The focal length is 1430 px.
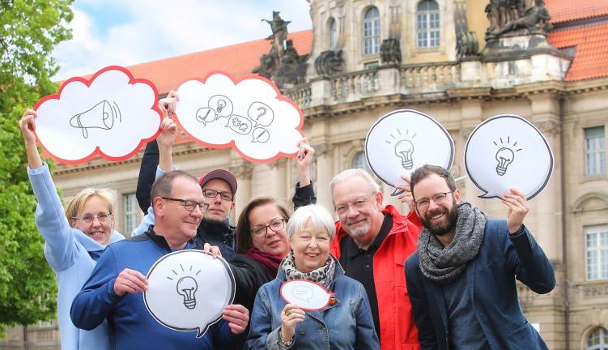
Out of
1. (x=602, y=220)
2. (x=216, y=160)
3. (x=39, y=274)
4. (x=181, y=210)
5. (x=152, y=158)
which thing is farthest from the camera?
(x=216, y=160)

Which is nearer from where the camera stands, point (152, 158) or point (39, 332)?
point (152, 158)

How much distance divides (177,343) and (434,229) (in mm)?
1496

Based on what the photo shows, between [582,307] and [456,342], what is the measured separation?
29923 millimetres

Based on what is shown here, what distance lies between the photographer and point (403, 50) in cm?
3946

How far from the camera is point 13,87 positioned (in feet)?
86.3

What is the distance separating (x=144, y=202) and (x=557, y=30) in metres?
31.7

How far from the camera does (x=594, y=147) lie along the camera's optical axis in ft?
122

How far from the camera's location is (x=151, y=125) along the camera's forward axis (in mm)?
8883

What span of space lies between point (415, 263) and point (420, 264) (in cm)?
11

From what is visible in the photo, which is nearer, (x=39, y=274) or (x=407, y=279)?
(x=407, y=279)

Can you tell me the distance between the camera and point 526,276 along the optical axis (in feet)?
24.5

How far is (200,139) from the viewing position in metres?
9.41

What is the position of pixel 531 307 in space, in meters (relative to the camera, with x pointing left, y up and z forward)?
(-5.86, -3.41, 36.78)

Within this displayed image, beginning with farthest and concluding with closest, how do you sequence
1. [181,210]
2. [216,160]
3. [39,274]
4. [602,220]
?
[216,160]
[602,220]
[39,274]
[181,210]

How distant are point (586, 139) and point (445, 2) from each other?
213 inches

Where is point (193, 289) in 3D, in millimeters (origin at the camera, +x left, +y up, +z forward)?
(585, -609, 7583)

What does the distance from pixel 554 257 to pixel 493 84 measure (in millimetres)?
4906

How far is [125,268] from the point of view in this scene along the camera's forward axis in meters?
7.51

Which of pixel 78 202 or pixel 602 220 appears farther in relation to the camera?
pixel 602 220

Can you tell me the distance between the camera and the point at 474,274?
25.0 ft

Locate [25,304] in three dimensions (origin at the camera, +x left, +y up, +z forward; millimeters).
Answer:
(4974, -2306, 25490)

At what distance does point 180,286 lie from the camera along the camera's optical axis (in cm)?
753
